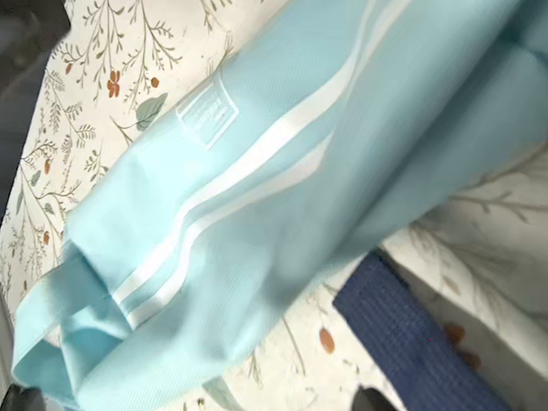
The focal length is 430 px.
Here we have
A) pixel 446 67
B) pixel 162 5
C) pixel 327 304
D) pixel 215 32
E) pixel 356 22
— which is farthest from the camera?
pixel 162 5

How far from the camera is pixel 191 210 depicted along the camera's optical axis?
159 millimetres

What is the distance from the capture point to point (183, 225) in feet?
0.530

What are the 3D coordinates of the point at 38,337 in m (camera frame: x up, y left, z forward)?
(-0.056, 0.107, 0.183)

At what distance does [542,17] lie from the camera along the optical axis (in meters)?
0.108

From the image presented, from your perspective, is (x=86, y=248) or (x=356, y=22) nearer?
(x=356, y=22)

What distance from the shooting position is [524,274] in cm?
13.0

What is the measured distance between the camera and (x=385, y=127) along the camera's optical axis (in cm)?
10.6

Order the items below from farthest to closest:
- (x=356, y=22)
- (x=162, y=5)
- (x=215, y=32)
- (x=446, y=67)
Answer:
(x=162, y=5) > (x=215, y=32) > (x=356, y=22) > (x=446, y=67)

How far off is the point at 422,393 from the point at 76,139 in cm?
27.2

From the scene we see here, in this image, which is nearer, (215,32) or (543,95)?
(543,95)

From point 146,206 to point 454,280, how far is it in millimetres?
110

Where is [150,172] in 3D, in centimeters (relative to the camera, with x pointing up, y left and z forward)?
(1.3, 5.0, 16.5)

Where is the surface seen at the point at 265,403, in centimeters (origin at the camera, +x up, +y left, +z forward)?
(-7.5, 0.6, 18.4)

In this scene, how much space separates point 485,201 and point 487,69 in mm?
39

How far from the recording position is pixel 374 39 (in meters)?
0.109

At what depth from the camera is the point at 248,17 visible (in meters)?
0.196

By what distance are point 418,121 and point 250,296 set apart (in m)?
0.066

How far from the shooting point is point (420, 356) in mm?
141

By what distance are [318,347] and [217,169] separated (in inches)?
2.88

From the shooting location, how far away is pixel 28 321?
184 mm

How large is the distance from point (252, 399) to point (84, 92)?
234 mm

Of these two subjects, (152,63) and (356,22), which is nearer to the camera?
(356,22)
